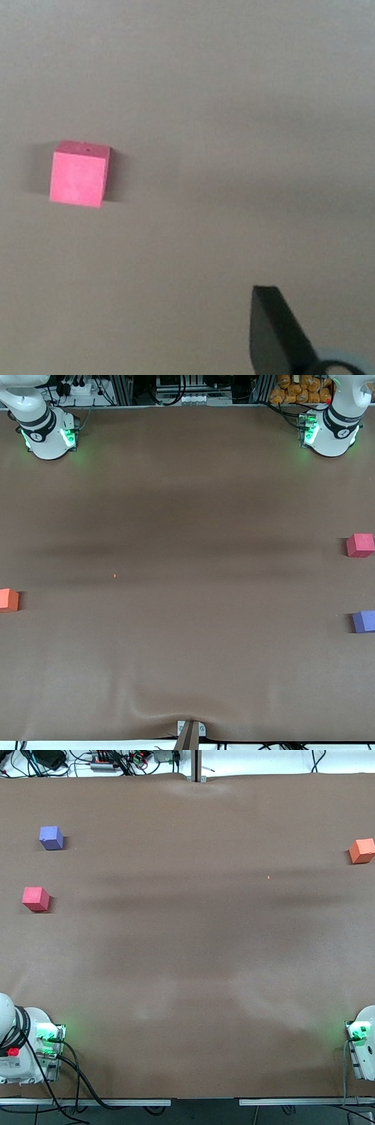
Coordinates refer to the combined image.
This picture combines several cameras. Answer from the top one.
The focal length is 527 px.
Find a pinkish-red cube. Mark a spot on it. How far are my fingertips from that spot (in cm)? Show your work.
Where the fingertips would meet: pixel (97, 315), depth ≈ 16.4 cm
Pinkish-red cube: pixel (79, 175), depth ≈ 59.7 cm
Ahead = object depth − fingertip depth = 59.7 − 16.4 = 43.3 cm
Right of the fingertips ≈ -4.8 cm
Down from the fingertips ≈ 0.4 cm
Distance = √(ahead² + right² + down²) = √(43.3² + (-4.8)² + 0.4²) = 43.6 cm
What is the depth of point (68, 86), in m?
0.636
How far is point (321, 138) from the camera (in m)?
0.637
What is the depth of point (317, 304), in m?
0.673
